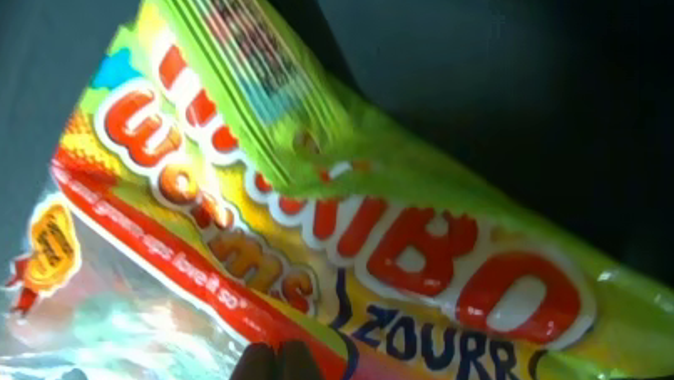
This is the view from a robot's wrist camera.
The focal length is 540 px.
Input: So which is further, the point at column 14, row 59 or the point at column 616, row 302?
Output: the point at column 14, row 59
Input: Between the point at column 24, row 183 and the point at column 469, row 315, which is further from where the shot was taken?
Output: the point at column 24, row 183
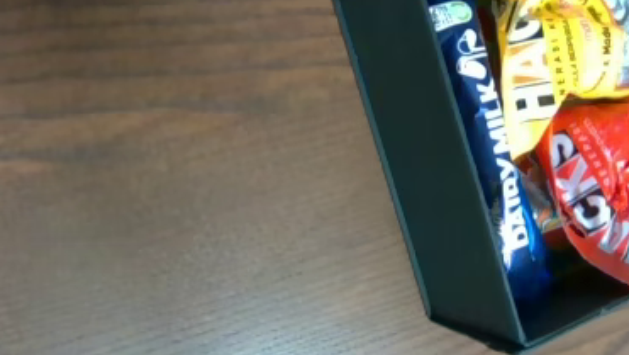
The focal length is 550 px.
Input: So which is further, the point at column 417, row 291 or the point at column 577, row 72?
Output: the point at column 417, row 291
